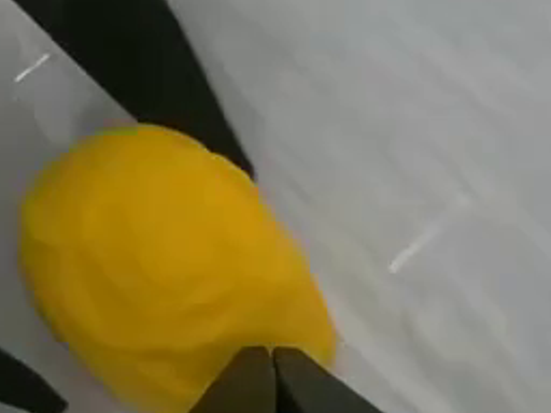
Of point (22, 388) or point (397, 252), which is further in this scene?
point (397, 252)

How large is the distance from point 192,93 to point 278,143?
0.145 ft

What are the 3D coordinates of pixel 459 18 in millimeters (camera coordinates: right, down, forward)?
(46, -47, 185)

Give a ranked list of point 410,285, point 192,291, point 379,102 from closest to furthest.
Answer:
point 192,291 → point 410,285 → point 379,102

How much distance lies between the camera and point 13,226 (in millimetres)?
168

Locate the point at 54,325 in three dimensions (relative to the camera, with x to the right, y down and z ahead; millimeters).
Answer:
(-38, 20, 115)

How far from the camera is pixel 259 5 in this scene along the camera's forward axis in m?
0.193

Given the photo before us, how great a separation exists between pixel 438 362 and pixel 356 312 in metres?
0.020

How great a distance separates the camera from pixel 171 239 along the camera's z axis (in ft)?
0.362

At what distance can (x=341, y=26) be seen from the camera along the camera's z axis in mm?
187

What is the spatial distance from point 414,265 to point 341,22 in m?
0.070

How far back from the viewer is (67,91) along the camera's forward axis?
18.5 centimetres

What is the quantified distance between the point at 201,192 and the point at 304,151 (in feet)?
0.202

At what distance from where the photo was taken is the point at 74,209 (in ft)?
0.369

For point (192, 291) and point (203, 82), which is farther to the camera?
point (203, 82)

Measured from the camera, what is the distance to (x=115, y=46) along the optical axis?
0.132 m

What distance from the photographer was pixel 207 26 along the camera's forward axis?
0.191 metres

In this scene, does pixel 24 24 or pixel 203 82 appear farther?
pixel 24 24

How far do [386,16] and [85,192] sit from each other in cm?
10.6

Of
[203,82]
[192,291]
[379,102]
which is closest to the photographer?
[192,291]

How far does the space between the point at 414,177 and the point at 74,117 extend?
8.8cm

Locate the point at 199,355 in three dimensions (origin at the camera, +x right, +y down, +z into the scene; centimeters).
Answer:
(-1.2, 2.4, 10.8)

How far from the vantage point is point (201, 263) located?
0.110 metres
